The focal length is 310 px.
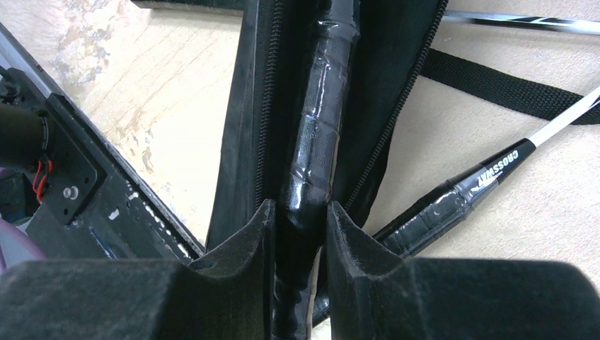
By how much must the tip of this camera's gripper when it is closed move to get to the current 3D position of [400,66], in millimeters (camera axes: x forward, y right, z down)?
(5, 49, -70)

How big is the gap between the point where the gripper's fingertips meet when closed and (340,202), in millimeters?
23

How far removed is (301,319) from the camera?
13.8 centimetres

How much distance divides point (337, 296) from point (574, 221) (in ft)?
0.561

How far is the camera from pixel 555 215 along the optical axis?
7.05 inches

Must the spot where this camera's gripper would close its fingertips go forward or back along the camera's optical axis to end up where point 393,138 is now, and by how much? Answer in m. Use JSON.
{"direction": "forward", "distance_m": 0.063}

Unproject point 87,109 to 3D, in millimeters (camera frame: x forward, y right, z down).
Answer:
(321, -231, -70)

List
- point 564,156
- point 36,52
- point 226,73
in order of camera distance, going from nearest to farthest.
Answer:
point 564,156 → point 226,73 → point 36,52

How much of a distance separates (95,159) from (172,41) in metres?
0.139

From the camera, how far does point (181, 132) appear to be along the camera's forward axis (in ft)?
0.908

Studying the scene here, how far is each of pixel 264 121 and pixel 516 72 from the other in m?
0.163

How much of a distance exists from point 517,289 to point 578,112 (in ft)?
0.627

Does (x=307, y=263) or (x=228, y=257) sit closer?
(x=228, y=257)

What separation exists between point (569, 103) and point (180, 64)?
0.968ft

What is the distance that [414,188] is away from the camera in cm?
20.5

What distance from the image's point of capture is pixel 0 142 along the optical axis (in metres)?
0.275

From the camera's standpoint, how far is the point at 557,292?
0.032 metres

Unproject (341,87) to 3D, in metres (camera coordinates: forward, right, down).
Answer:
(0.137, 0.016, -0.039)

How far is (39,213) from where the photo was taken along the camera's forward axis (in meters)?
0.318

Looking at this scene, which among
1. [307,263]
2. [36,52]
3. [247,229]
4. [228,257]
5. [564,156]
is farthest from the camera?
[36,52]

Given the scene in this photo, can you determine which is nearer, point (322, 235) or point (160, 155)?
point (322, 235)

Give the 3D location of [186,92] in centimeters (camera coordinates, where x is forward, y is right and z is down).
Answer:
(27.7, -10.8, -7.5)

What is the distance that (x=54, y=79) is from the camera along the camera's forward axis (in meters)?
0.342

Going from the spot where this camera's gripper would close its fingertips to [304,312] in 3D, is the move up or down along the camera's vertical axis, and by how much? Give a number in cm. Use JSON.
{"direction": "down", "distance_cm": 4.7}

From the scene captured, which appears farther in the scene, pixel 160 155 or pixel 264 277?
pixel 160 155

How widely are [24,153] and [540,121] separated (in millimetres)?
429

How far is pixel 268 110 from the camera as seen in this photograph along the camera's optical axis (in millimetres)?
136
